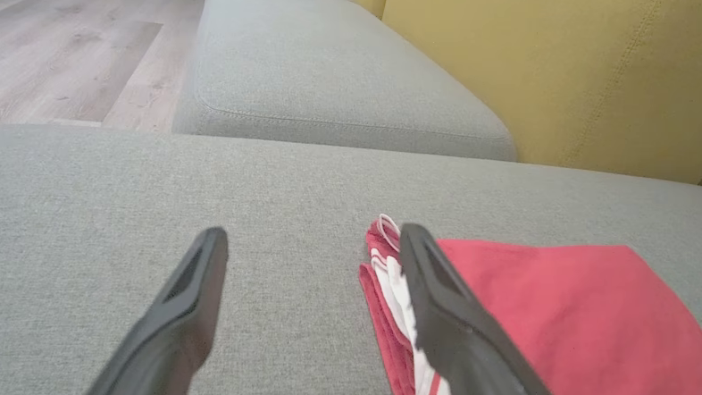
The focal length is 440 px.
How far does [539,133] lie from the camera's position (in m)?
0.782

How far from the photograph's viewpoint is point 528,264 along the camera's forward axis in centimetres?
30.2

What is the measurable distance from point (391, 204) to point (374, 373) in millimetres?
173

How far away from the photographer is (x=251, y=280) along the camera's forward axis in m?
0.275

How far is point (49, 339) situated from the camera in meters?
0.212

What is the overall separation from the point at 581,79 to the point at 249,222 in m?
0.615

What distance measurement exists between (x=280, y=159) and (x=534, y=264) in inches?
9.80

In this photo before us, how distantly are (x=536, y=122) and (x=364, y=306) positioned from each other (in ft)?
2.081

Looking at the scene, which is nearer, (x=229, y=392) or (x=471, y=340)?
(x=471, y=340)

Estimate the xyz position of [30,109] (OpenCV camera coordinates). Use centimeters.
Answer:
(-92.4, -25.6, 116.7)

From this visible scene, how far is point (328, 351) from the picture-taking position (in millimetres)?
243

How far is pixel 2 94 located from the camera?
1203mm

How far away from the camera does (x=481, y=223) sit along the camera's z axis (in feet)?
1.262

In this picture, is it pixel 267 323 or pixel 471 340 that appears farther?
pixel 267 323

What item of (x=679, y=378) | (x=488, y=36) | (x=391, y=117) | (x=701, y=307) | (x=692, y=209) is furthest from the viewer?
(x=488, y=36)

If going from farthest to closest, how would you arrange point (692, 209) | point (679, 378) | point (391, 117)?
point (391, 117) > point (692, 209) > point (679, 378)

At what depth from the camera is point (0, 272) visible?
0.240 metres

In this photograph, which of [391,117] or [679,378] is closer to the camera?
[679,378]

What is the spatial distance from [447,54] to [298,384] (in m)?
1.042

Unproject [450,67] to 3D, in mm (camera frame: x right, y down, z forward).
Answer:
(241, -318, 1094)

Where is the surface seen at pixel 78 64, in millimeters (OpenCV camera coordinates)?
(-1004, -491, 1511)

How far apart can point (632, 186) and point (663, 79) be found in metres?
0.211

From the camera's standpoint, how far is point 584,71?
70.2 centimetres
